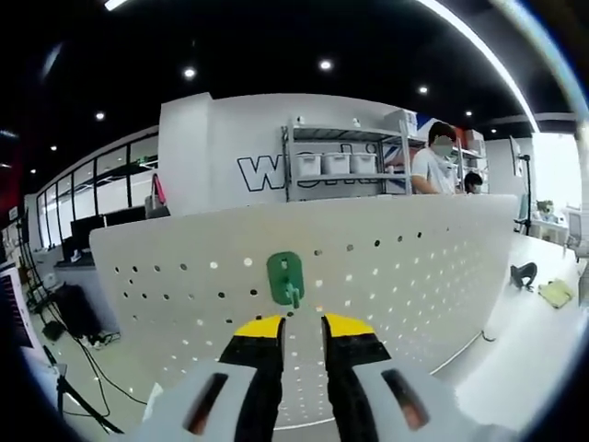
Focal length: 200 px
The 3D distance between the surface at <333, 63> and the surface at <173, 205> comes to 9.1 ft.
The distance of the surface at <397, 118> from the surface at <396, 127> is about 0.5 ft.
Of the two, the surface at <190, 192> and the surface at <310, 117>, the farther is the surface at <310, 117>.
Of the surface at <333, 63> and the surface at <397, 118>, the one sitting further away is the surface at <397, 118>.
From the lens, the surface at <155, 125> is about 7.5 ft away.
